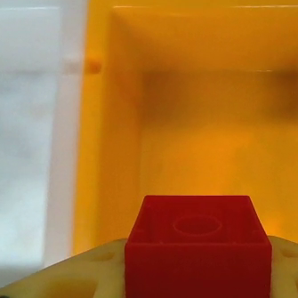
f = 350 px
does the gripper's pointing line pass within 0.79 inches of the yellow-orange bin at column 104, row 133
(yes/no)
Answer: no
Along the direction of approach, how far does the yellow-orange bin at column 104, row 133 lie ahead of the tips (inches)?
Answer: 2.1 inches
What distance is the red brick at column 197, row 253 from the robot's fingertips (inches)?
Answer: 1.3 inches
